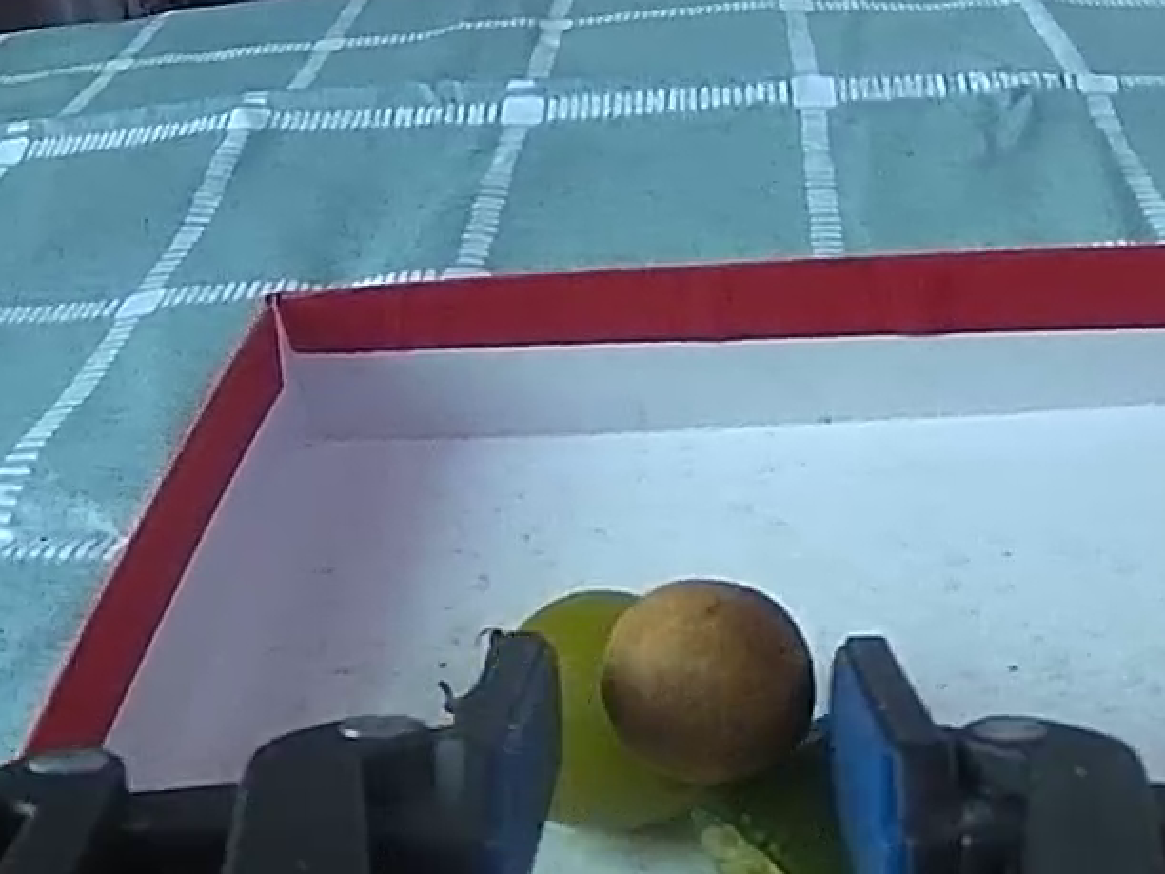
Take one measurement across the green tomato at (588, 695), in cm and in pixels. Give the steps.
True size ~ 3.4 cm
Edge pixels: (558, 599), (631, 829)
Apparent size = sqrt((631 - 558)**2 + (829 - 599)**2) = 241 px
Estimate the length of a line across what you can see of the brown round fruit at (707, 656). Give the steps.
True size ~ 2.4 cm
Edge pixels: (707, 581), (707, 785)
Apparent size = 785 - 581 = 204 px
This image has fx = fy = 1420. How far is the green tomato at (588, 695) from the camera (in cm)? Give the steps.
Distance from the camera = focal length * true size / apparent size = 1420 * 3.4 / 241 = 20.0 cm
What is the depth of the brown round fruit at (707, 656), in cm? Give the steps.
Distance from the camera = focal length * true size / apparent size = 1420 * 2.4 / 204 = 16.7 cm
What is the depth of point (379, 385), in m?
0.285
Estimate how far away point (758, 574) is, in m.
0.249
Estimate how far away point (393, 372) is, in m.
0.284
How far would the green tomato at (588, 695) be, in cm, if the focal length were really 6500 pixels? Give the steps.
Distance from the camera = focal length * true size / apparent size = 6500 * 3.4 / 241 = 91.7 cm
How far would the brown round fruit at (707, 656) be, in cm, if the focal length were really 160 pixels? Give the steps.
Distance from the camera = focal length * true size / apparent size = 160 * 2.4 / 204 = 1.9 cm
